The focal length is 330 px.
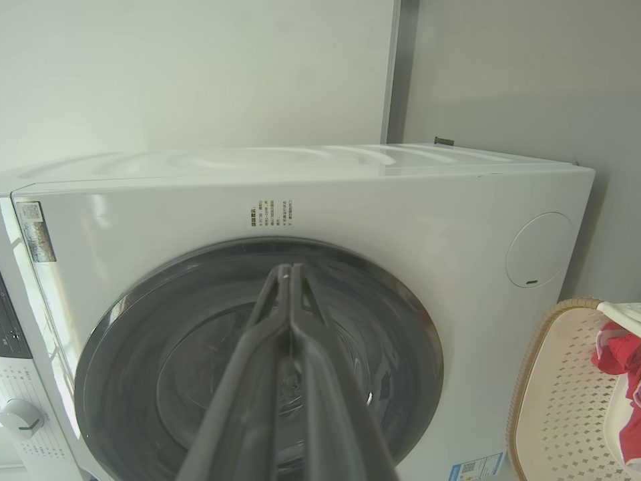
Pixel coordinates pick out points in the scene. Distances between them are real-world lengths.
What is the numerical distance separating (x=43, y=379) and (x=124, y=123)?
2.375 feet

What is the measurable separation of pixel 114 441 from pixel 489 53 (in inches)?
37.21

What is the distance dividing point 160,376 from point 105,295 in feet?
0.438

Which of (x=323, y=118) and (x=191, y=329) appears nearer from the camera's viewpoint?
(x=191, y=329)

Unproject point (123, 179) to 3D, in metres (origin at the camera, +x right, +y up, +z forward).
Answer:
(-0.220, 0.068, 0.360)

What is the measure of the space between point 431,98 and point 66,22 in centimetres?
94.8

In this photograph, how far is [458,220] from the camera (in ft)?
1.400

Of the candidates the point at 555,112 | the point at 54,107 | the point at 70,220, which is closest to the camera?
the point at 70,220

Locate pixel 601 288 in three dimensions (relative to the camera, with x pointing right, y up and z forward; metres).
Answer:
(0.400, -0.069, 0.469)

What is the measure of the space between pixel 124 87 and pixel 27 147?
0.321 m

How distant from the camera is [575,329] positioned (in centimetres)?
38.4

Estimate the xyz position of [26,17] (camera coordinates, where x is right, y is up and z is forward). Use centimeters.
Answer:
(-71.1, 54.2, 76.5)

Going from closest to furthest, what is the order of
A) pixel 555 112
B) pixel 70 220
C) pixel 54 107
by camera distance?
pixel 70 220 → pixel 555 112 → pixel 54 107

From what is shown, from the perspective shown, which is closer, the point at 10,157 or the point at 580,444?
the point at 580,444

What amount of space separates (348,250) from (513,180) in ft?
0.743

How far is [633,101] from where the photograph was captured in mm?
426

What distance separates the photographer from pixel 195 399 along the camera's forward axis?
46.7 centimetres

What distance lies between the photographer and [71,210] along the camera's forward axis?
0.338m

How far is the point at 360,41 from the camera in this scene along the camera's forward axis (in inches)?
37.74

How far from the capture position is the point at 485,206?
42.8cm

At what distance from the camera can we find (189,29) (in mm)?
852

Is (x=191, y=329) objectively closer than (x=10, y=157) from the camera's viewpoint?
Yes

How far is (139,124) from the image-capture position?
91.0 cm
